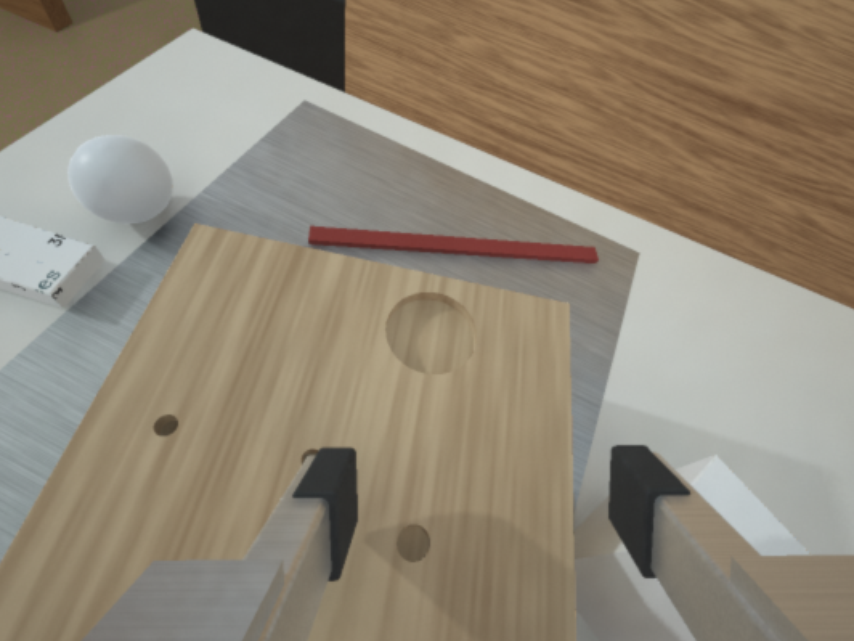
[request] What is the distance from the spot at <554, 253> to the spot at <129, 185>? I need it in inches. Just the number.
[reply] 9
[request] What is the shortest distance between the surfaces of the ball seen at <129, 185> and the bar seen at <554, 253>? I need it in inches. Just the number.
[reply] 3
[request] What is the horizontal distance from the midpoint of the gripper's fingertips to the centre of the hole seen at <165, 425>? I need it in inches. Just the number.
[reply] 4
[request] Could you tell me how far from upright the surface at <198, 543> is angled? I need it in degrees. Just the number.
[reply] 90
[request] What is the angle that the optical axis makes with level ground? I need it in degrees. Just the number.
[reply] 60
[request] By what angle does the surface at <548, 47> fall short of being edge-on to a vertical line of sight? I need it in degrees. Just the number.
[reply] 0
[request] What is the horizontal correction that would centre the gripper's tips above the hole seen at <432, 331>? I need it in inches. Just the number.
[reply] 2
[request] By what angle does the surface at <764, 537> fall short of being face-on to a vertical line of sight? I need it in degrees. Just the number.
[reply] 0
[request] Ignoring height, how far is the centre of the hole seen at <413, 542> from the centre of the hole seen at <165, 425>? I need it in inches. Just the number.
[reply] 3
